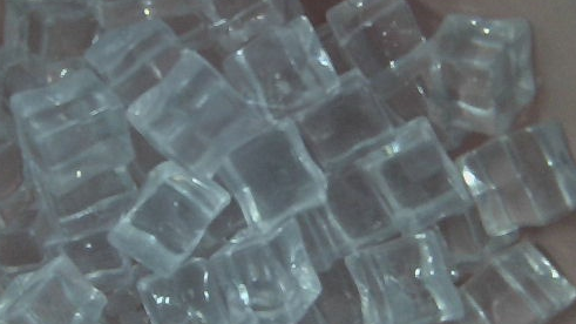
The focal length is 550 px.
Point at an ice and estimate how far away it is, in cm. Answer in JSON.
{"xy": [523, 176], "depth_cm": 14.7}
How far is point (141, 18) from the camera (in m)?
0.143
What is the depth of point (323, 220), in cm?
15.3
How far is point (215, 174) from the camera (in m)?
0.149
